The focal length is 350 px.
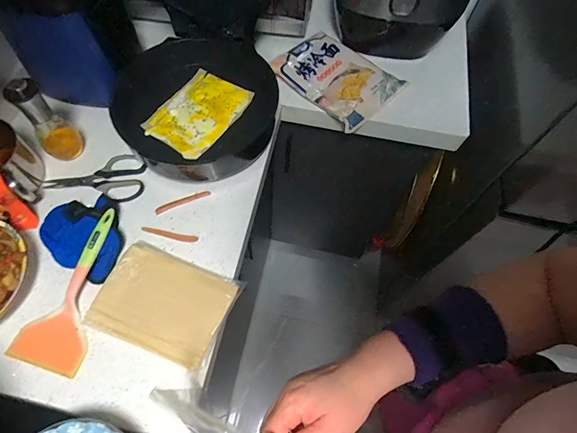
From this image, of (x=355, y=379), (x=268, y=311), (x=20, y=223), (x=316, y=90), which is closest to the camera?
(x=355, y=379)

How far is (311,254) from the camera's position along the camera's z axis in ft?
4.963

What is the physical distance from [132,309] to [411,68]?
758 millimetres

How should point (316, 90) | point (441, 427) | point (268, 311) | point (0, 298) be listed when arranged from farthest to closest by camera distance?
point (268, 311), point (316, 90), point (0, 298), point (441, 427)

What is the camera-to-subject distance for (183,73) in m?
0.734

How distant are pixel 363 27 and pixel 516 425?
0.794 m

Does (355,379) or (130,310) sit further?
(130,310)

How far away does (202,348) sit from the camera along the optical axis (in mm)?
516

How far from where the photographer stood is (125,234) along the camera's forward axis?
59.8cm

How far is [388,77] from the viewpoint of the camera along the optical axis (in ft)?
2.654

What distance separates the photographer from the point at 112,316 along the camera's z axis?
0.522 meters

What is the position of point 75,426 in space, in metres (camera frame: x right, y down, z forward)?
(-0.275, 0.270, 0.440)

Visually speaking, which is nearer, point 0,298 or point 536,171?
point 0,298

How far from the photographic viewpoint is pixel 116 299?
53.5 centimetres

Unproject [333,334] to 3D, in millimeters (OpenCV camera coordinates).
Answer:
(189, 508, 1531)

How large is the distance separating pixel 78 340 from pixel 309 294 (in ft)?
3.607

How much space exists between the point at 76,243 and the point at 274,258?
98.4cm

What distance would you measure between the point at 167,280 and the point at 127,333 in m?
0.095

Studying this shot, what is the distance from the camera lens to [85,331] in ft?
1.717

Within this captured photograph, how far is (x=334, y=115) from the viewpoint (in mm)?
747

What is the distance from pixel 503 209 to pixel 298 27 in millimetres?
601

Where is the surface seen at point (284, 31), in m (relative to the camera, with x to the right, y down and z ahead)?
(-0.011, -0.443, 0.847)

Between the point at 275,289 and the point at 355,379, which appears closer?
the point at 355,379
